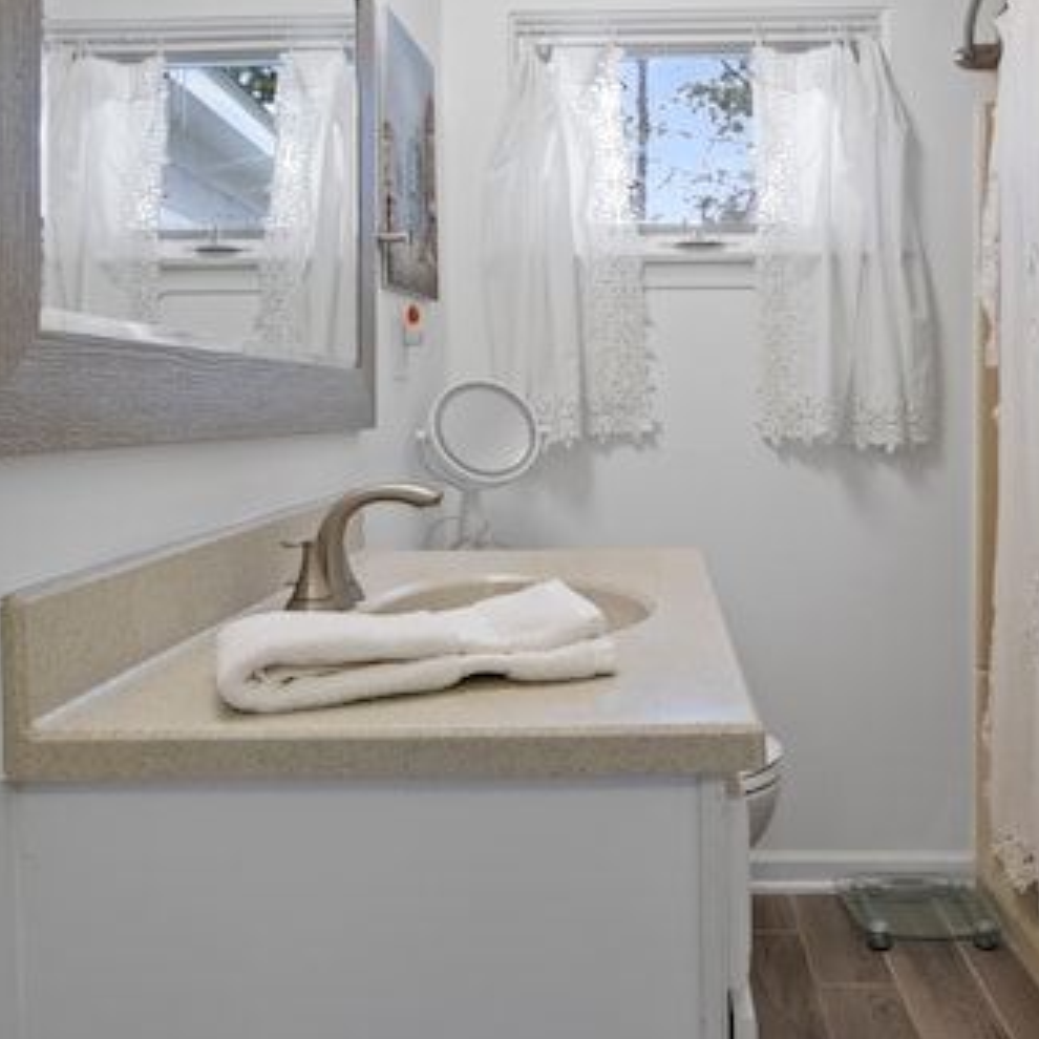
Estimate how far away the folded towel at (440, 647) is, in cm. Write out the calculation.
Edge pixels: (214, 667), (609, 624)
True span ≈ 36.2 cm
Span in pixels = √((609 - 214)² + (667 - 624)²) = 397 px
Focal length ≈ 1050 px
Depth = focal length × true span / span in pixels = 1050 × 36.2 / 397 = 95.7 cm
